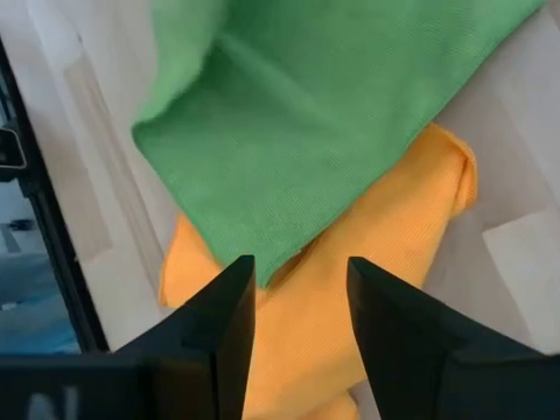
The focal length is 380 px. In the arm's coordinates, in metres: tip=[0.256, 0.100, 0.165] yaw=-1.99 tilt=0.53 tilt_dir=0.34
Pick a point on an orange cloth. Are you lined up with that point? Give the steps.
Orange cloth: at (306, 363)
Spot straight below the gripper: (376, 243)
Gap right in the picture: about -0.040 m
Gap up in the picture: about -0.076 m
Picture right, in the arm's axes = (cos(yaw), sin(yaw)) = (cos(-1.99), sin(-1.99)) = (-0.407, -0.913)
Picture up, in the arm's axes = (-sin(yaw), cos(yaw)) = (0.913, -0.407)
Move = gap right * picture right + gap up * picture up = -0.040 * (-0.407, -0.913) + (-0.076) * (0.913, -0.407) = (-0.053, 0.067) m
Goal = tip + move = (0.256, 0.100) + (-0.053, 0.067) = (0.203, 0.167) m
Length of the move = sqrt((-0.053)^2 + 0.067^2) = 0.085 m
Lined up (within 0.02 m)? 0.085 >= 0.02, so no
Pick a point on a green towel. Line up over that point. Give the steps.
Green towel: at (303, 83)
Spot straight below the gripper: (376, 243)
Gap right in the picture: about -0.052 m
Gap up in the picture: about 0.114 m
Picture right, in the arm's axes = (cos(yaw), sin(yaw)) = (cos(-1.99), sin(-1.99)) = (-0.407, -0.913)
Picture up, in the arm's axes = (-sin(yaw), cos(yaw)) = (0.913, -0.407)
Move = gap right * picture right + gap up * picture up = -0.052 * (-0.407, -0.913) + 0.114 * (0.913, -0.407) = (0.125, 0.001) m
Goal = tip + move = (0.256, 0.100) + (0.125, 0.001) = (0.381, 0.101) m
Length of the move = sqrt(0.125^2 + 0.001^2) = 0.125 m
Lined up before moving (within 0.02 m)? 0.125 >= 0.02, so no
